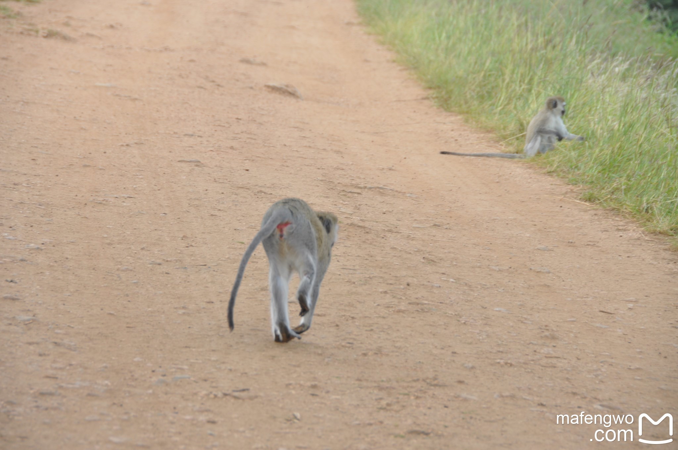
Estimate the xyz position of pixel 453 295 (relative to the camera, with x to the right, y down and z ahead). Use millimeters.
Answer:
(815, 508, 9680)

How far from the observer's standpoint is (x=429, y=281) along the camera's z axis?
10094 millimetres

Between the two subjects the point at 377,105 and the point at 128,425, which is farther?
the point at 377,105

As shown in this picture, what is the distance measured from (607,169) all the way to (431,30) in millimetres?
11596

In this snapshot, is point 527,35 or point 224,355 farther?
point 527,35

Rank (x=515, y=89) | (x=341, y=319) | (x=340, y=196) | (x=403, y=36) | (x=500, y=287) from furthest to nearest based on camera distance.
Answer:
(x=403, y=36)
(x=515, y=89)
(x=340, y=196)
(x=500, y=287)
(x=341, y=319)

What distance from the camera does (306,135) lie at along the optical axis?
58.1ft

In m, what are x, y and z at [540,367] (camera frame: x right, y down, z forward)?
(1.17, 0.83, 7.87)

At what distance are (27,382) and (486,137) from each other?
536 inches

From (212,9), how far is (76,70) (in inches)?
602

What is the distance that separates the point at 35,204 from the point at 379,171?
525 centimetres

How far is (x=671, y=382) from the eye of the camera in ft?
25.8

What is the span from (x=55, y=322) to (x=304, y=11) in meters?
31.6

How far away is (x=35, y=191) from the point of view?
11.7 meters

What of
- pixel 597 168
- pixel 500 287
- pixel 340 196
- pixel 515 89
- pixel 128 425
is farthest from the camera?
pixel 515 89

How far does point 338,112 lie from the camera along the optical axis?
2084cm

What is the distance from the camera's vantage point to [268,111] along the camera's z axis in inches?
773

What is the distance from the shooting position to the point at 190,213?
11734mm

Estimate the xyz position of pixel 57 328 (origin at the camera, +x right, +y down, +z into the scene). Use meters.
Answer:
(-1.56, 0.57, 7.48)

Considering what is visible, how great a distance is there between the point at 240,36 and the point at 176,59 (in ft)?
20.2

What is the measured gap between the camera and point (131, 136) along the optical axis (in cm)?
1561

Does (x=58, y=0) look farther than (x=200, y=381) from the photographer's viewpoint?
Yes

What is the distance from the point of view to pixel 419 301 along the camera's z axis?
30.7 feet
